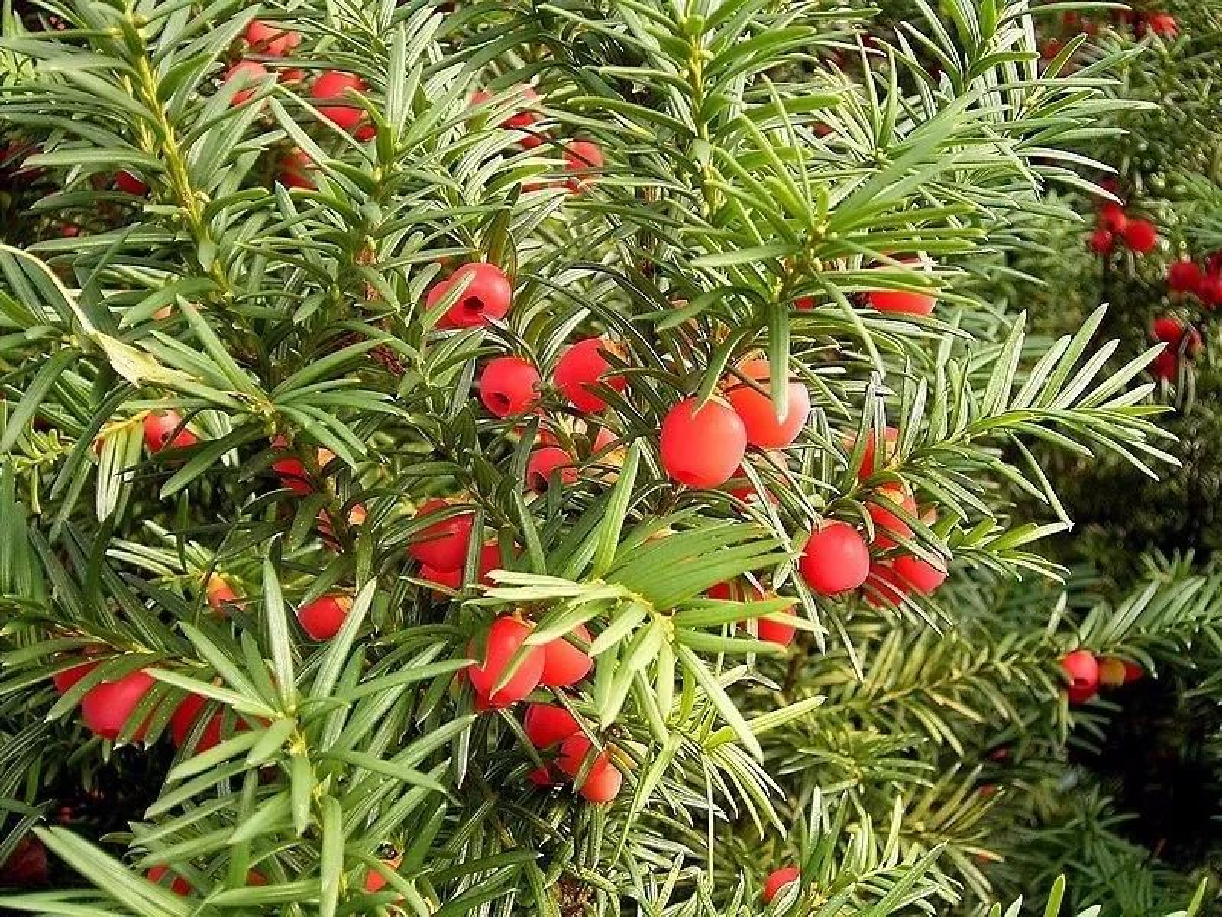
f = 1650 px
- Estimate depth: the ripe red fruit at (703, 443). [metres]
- It's 0.208 m away.
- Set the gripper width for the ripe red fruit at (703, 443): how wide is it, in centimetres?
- I'd estimate 1.1 cm.
